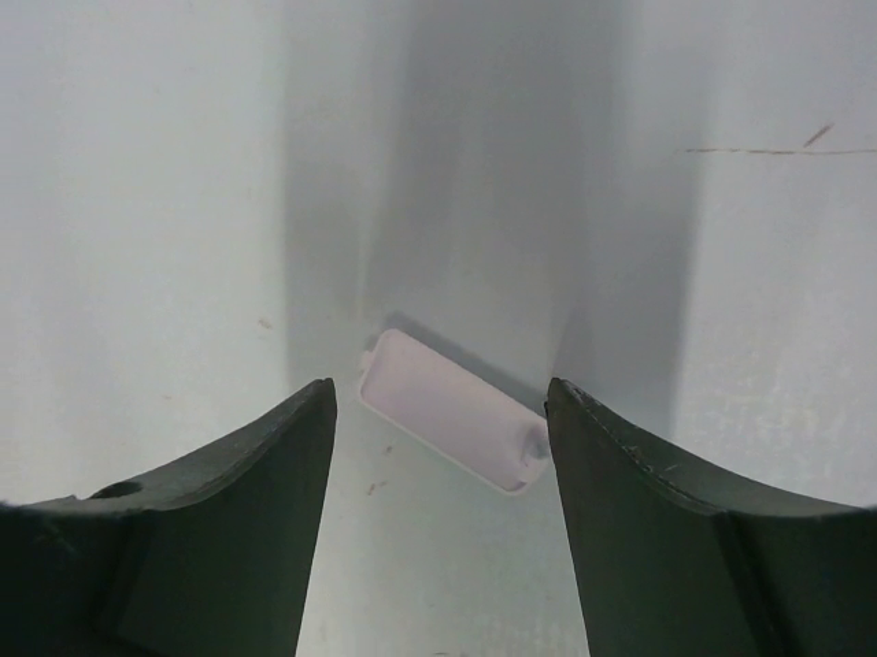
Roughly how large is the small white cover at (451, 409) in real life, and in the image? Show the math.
Physical size ≈ 6.6 cm
Endpoints: (365, 355), (543, 468)
Size in the image = √((543 − 365)² + (468 − 355)²) = 211 px
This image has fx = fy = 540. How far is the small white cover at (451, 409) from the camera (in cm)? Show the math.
Depth = focal length × physical size / size in the image = 540 × 6.6 / 211 = 16.9 cm
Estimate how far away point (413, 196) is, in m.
0.160
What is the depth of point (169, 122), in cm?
18.2
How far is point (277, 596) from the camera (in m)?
0.097
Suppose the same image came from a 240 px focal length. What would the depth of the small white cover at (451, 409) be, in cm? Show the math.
Depth = focal length × physical size / size in the image = 240 × 6.6 / 211 = 7.5 cm
